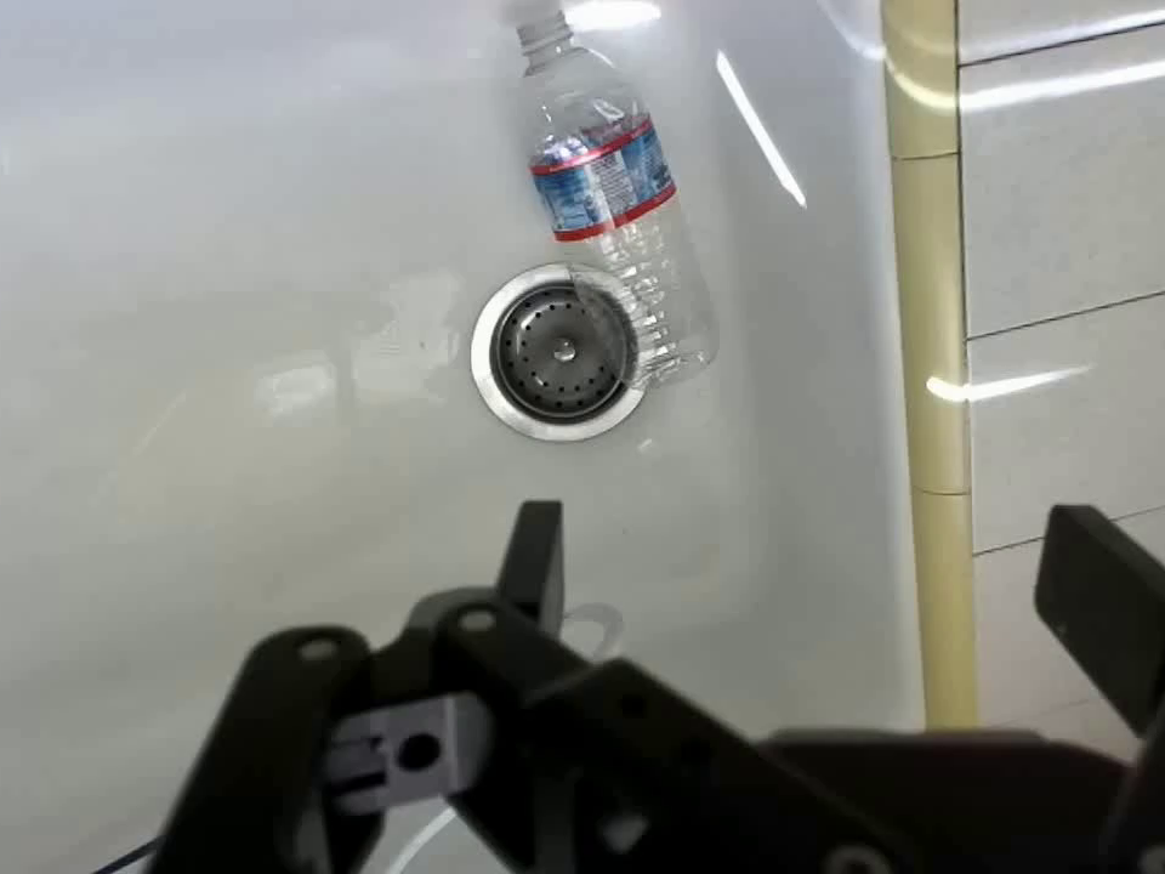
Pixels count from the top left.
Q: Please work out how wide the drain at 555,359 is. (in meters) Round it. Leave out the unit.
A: 0.09
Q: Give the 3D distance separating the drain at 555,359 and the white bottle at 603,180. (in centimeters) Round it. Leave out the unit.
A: 11
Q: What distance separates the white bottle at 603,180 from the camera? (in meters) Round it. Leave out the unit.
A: 0.43
